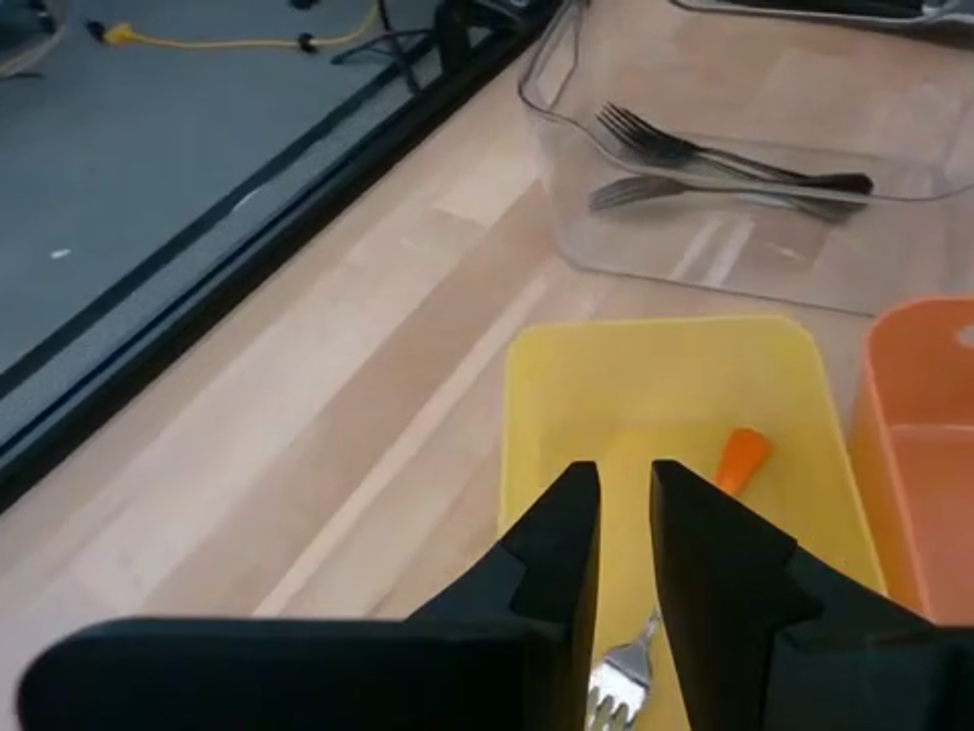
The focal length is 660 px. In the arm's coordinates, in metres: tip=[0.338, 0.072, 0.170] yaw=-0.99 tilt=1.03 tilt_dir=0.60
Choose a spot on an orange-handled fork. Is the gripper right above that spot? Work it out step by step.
Orange-handled fork: at (619, 673)
Going straight down, the gripper lands at: (608, 707)
Gap right in the picture: about 0.005 m
Gap up in the picture: about 0.011 m
Picture right, in the arm's axes = (cos(yaw), sin(yaw)) = (cos(-0.99), sin(-0.99)) = (0.549, -0.836)
Picture up, in the arm's axes = (-sin(yaw), cos(yaw)) = (0.836, 0.549)
Move = gap right * picture right + gap up * picture up = 0.005 * (0.549, -0.836) + 0.011 * (0.836, 0.549) = (0.012, 0.002) m
Target = tip + move = (0.338, 0.072) + (0.012, 0.002) = (0.350, 0.074) m
Length of the move = sqrt(0.012^2 + 0.002^2) = 0.012 m
Lined up (within 0.02 m)? 0.012 < 0.02, so yes
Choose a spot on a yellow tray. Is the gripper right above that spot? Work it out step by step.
Yellow tray: at (575, 407)
Going straight down, the gripper lands at: (608, 707)
Gap right in the picture: about -0.009 m
Gap up in the picture: about 0.130 m
Picture right, in the arm's axes = (cos(yaw), sin(yaw)) = (cos(-0.99), sin(-0.99)) = (0.549, -0.836)
Picture up, in the arm's axes = (-sin(yaw), cos(yaw)) = (0.836, 0.549)
Move = gap right * picture right + gap up * picture up = -0.009 * (0.549, -0.836) + 0.130 * (0.836, 0.549) = (0.104, 0.079) m
Target = tip + move = (0.338, 0.072) + (0.104, 0.079) = (0.442, 0.151) m
Length of the move = sqrt(0.104^2 + 0.079^2) = 0.131 m
Lined up (within 0.02 m)? 0.131 >= 0.02, so no
